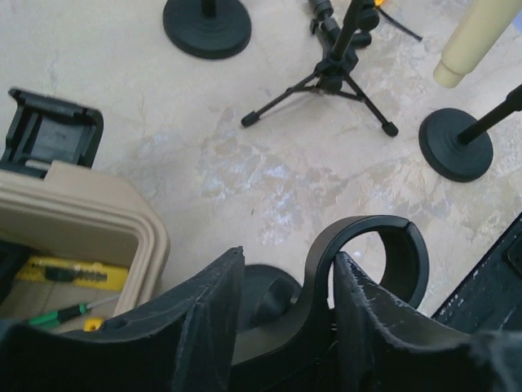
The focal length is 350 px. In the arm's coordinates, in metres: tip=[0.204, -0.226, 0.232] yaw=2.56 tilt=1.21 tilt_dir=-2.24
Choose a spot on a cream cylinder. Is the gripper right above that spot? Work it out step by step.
Cream cylinder: pixel (483, 28)
Where the gripper would land: (249, 300)
Error right in the image: about 0.144 m
Error up in the image: about 0.177 m
Image right, in the arm's axes = (cos(yaw), sin(yaw)) = (cos(2.56), sin(2.56)) = (-0.836, 0.549)
Image up, in the arm's axes = (-sin(yaw), cos(yaw)) = (-0.549, -0.836)
Move = error right * image right + error up * image up = 0.144 * (-0.836, 0.549) + 0.177 * (-0.549, -0.836) = (-0.218, -0.069) m
New position = tip + move = (0.204, -0.226) + (-0.218, -0.069) = (-0.014, -0.295) m
Distance to move = sqrt((-0.218)^2 + (-0.069)^2) = 0.229 m
Lined up (within 0.02 m)? 0.229 >= 0.02, so no
